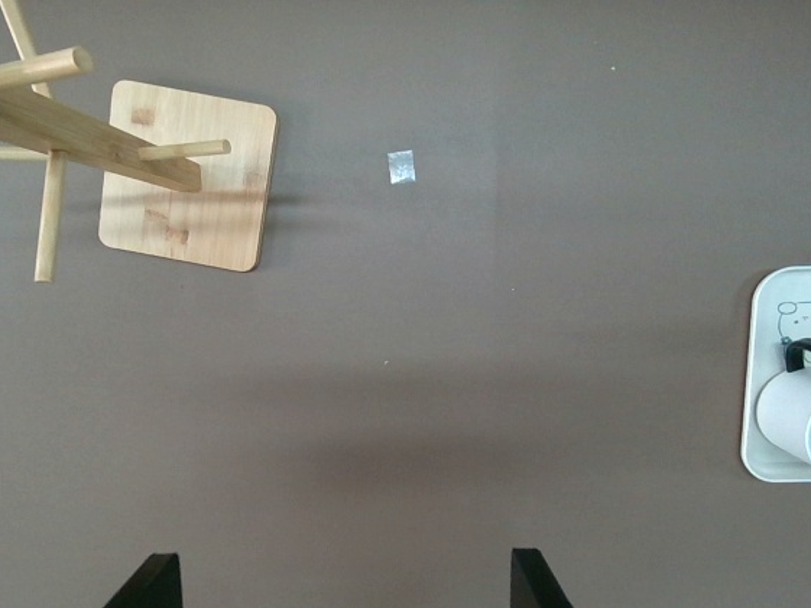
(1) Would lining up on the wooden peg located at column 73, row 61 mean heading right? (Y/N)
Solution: N
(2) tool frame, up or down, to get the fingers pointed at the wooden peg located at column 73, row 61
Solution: up
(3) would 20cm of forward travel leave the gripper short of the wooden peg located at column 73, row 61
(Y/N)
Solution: N
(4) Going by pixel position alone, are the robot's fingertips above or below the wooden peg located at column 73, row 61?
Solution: below
